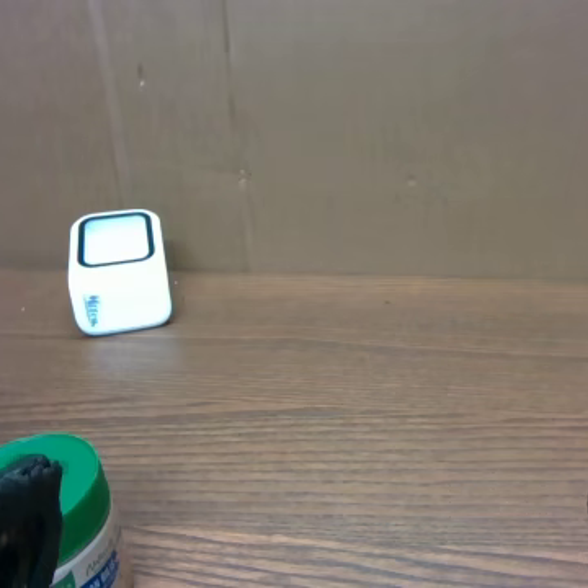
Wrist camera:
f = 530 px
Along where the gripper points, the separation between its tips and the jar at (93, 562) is 8.9 cm.
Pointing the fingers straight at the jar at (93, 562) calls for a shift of 10.9 cm to the left and 13.4 cm down.
